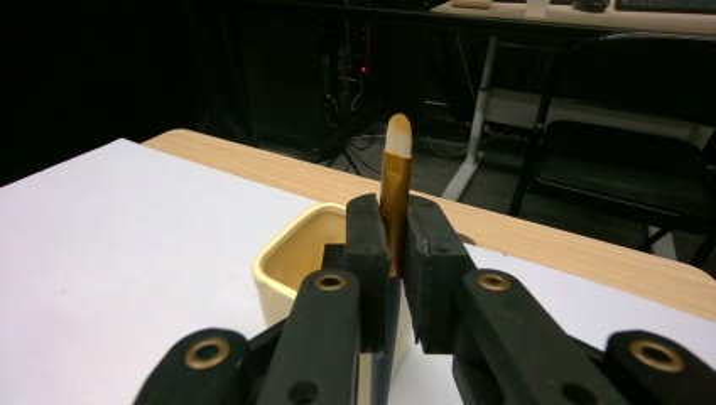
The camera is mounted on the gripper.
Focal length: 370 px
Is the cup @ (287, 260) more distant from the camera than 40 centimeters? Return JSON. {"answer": false}
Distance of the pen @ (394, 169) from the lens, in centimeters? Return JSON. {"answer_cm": 9}
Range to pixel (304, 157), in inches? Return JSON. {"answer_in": 71}
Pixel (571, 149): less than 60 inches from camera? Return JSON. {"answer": true}
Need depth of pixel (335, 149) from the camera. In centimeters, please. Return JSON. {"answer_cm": 185}
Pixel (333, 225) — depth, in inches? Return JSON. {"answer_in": 10}
